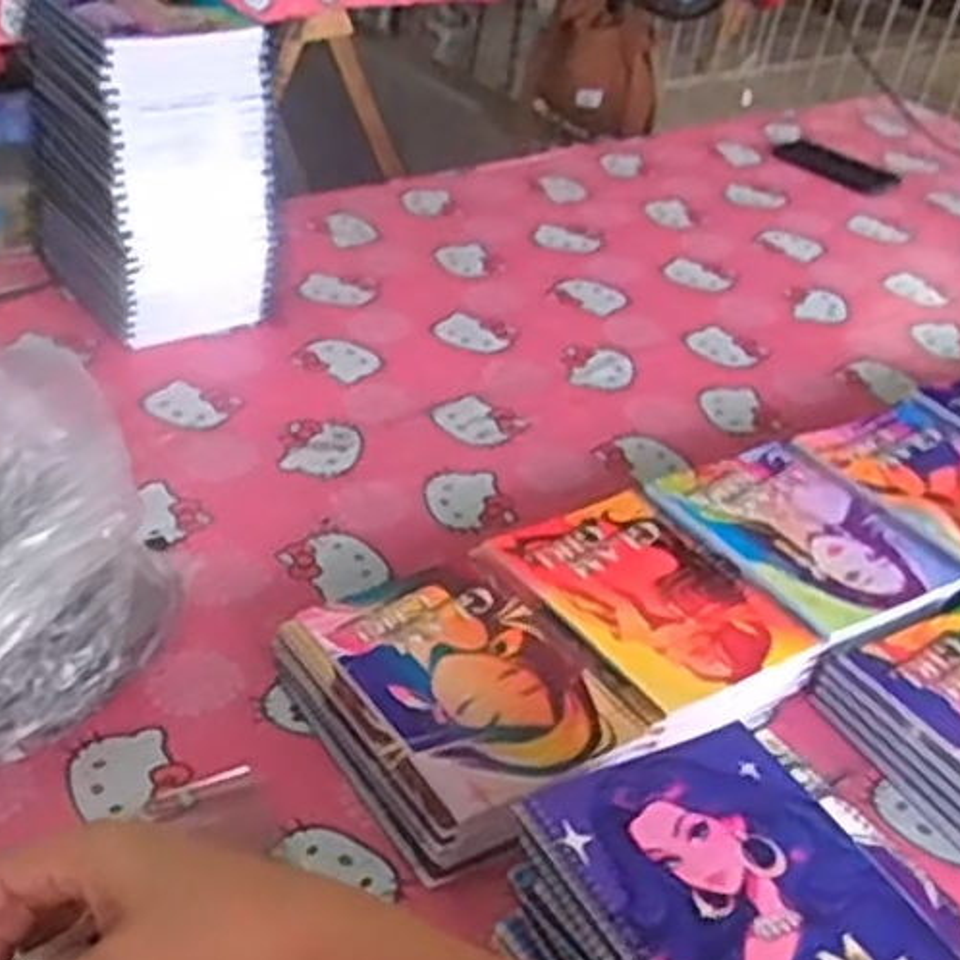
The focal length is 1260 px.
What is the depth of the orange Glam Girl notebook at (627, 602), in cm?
90.2
